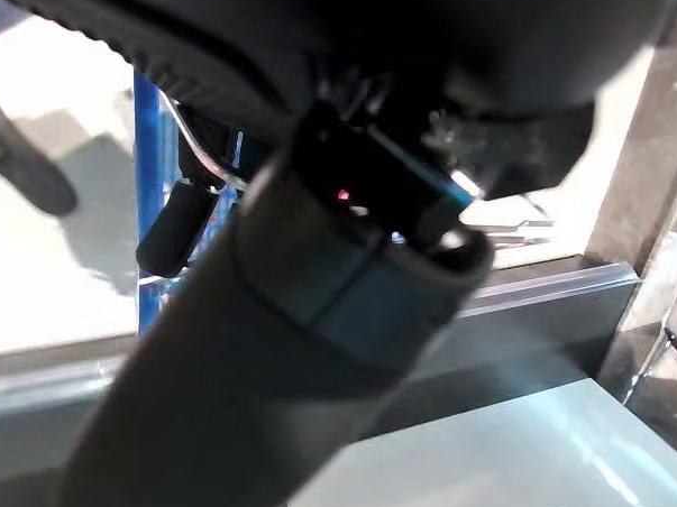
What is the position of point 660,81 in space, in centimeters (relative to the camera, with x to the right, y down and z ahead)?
(58.9, -31.6, 62.3)

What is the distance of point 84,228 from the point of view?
0.533 m

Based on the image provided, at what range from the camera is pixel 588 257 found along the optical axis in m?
0.810

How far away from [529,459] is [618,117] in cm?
67.9

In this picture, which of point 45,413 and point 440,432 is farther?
point 440,432

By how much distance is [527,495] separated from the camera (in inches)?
21.82

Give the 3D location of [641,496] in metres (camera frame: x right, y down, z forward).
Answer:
(0.515, 0.412, 0.542)

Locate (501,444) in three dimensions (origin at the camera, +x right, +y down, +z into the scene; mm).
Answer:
(317, 375, 644)

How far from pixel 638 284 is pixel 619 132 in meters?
0.314

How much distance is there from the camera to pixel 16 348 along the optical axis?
569 mm

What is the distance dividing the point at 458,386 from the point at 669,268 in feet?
1.668

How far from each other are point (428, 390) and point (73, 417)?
2.048 ft

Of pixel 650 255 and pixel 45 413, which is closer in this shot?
pixel 45 413

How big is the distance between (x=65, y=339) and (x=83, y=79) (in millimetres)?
443

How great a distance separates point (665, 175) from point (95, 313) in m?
1.080

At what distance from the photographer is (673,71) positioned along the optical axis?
1.978ft

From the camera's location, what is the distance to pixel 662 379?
0.783 m

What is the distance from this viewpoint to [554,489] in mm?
562

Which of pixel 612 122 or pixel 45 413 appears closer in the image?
pixel 45 413

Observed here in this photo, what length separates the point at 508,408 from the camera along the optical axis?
0.725 m

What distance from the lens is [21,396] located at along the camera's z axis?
473 millimetres
